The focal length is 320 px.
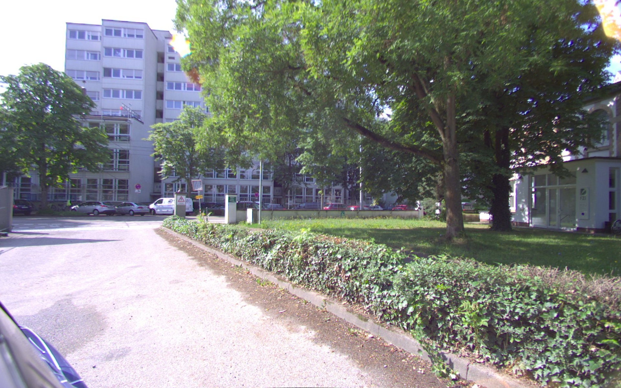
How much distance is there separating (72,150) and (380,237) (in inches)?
1294

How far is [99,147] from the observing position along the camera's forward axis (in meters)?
31.6

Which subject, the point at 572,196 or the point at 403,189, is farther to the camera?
the point at 572,196

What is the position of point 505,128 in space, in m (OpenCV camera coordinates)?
(11.41, -3.55, 18.46)

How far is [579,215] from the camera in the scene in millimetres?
19606

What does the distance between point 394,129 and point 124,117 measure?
3887cm

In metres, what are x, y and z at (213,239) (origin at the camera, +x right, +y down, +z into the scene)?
(-2.82, 1.38, 9.91)

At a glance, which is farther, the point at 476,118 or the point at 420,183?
the point at 420,183

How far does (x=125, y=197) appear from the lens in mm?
40703

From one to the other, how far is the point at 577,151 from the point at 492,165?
3.64 meters

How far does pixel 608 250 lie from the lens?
7993 millimetres

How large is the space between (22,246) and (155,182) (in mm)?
41028

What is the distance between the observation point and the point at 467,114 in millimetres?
9742

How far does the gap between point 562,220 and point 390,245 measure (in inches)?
622

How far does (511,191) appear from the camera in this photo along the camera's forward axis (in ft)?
49.6

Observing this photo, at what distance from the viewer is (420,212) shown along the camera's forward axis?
29097 mm

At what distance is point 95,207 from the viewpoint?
3177cm

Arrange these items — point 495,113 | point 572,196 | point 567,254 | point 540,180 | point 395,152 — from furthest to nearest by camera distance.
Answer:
point 540,180 > point 572,196 > point 395,152 > point 495,113 > point 567,254

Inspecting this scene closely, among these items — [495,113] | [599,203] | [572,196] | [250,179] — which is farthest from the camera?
[250,179]

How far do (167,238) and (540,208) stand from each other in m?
21.5

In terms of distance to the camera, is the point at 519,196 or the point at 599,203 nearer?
the point at 519,196

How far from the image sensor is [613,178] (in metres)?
15.9

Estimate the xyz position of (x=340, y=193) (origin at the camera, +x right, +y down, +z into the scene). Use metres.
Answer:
(6.62, 0.05, 62.36)
